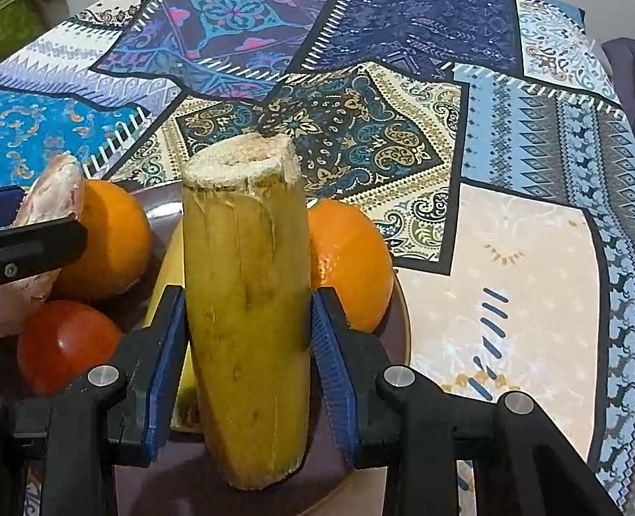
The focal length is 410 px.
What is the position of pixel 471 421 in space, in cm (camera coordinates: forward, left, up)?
(7.4, -3.2, -3.4)

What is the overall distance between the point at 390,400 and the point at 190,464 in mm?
106

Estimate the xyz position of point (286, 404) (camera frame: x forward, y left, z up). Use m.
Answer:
(0.118, 0.008, -0.044)

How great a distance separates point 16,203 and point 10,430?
0.134 metres

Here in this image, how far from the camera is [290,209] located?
104 millimetres

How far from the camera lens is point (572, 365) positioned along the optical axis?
168 mm

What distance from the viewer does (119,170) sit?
0.269 m

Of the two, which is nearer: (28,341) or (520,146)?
(28,341)

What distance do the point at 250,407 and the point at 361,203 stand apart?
15.4 cm

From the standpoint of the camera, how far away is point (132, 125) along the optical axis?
28.8 cm

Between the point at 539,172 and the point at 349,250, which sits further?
the point at 539,172

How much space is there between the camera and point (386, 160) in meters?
0.257

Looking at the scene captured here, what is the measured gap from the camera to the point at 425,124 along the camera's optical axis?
0.902ft

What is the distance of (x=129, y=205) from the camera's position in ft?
0.596

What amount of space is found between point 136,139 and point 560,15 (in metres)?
0.455

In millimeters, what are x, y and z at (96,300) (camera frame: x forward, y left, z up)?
(190, 113, -25)

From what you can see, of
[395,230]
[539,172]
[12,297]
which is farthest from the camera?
[539,172]

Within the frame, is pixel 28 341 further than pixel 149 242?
No

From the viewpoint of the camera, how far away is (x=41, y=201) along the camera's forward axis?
0.131m

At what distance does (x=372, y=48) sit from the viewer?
1.054 feet

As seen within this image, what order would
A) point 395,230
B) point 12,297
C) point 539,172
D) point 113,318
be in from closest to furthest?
point 12,297, point 113,318, point 395,230, point 539,172

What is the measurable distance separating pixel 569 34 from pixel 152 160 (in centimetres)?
42.0
